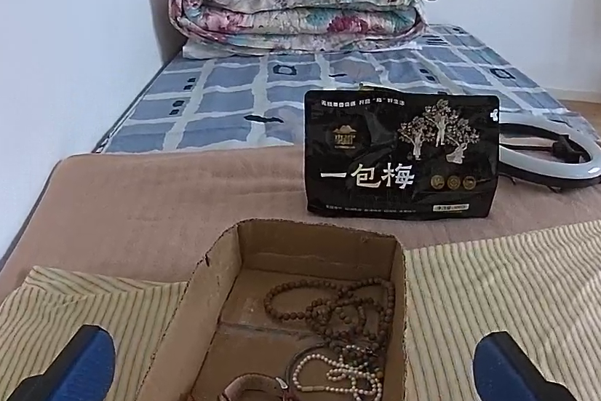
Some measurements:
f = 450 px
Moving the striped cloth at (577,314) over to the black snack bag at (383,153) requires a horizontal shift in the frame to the left.
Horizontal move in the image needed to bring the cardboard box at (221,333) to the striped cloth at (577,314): right.
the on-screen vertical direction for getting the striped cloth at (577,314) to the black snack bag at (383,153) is up
